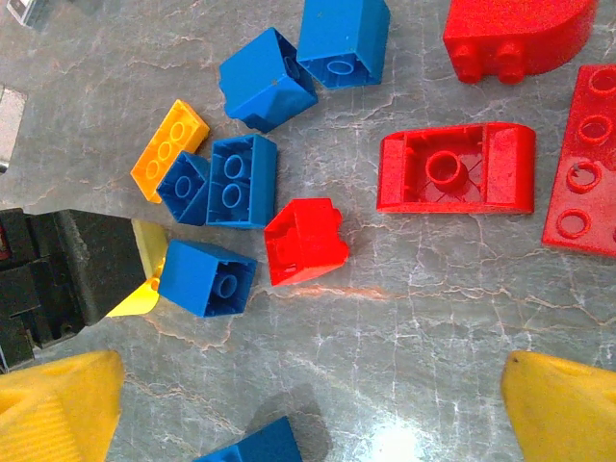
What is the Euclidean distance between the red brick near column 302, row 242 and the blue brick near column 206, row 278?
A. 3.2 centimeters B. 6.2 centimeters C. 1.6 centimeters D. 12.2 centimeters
B
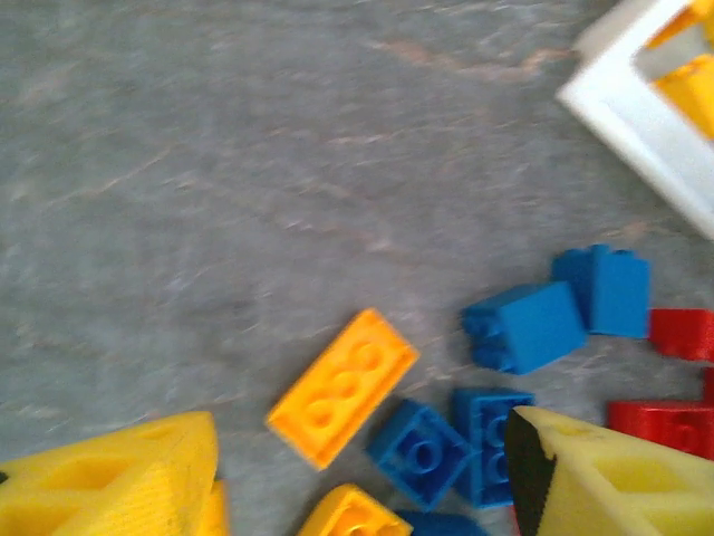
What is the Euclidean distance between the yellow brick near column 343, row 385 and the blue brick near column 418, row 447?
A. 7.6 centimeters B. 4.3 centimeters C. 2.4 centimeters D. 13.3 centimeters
B
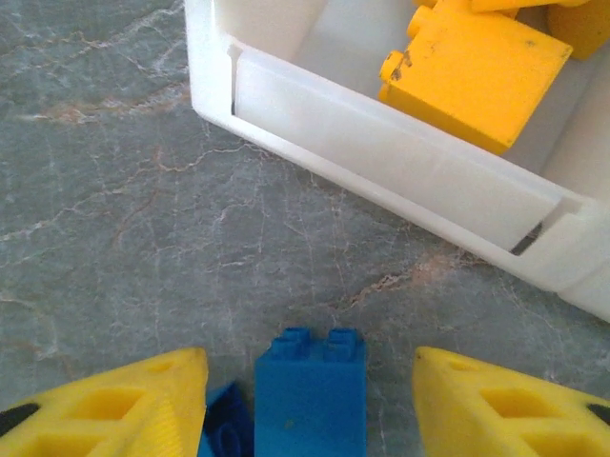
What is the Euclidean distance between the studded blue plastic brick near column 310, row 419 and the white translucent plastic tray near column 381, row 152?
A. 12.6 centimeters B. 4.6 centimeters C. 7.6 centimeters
C
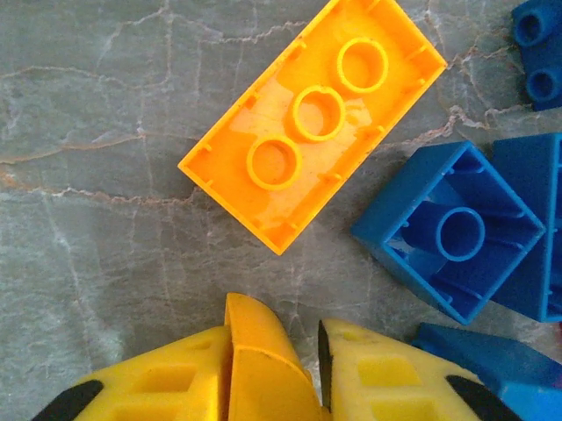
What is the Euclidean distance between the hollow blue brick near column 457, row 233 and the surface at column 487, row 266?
1.1 centimeters.
